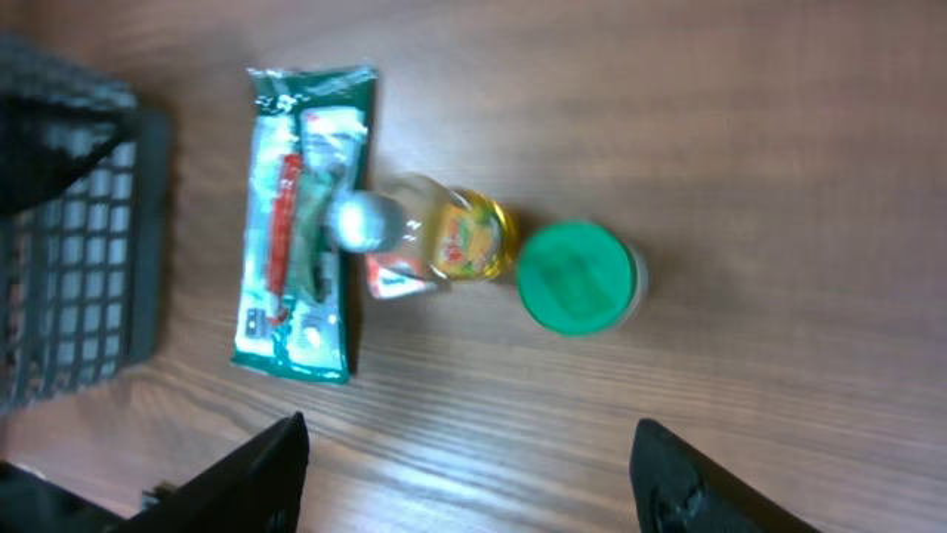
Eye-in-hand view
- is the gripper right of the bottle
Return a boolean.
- true
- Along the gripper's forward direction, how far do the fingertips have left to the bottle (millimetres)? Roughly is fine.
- 184mm in the pointing direction.
